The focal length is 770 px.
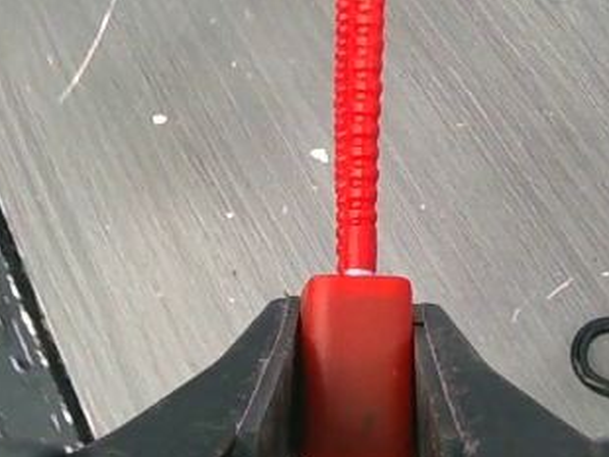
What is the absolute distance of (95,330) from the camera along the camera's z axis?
46.3 centimetres

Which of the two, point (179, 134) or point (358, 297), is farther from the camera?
point (179, 134)

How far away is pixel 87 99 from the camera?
1.643ft

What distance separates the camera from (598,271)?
39.2cm

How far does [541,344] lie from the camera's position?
0.39 meters

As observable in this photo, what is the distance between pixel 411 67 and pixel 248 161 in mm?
110

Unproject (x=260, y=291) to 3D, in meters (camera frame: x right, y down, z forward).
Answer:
(-0.024, 0.035, 0.441)

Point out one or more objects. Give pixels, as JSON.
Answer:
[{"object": "red cable lock", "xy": [354, 373]}]

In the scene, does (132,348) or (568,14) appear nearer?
(568,14)

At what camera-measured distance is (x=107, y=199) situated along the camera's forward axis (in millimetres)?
480

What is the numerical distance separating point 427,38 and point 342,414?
363mm

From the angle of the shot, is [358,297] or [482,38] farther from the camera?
[482,38]

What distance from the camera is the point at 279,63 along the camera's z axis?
46.9 centimetres

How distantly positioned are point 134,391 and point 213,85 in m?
0.19

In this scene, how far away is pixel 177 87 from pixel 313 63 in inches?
3.42

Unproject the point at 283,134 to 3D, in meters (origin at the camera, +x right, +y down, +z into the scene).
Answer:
(-0.012, -0.056, 0.458)

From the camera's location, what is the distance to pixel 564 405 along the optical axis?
38.2cm

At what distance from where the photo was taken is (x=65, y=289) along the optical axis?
1.557 feet
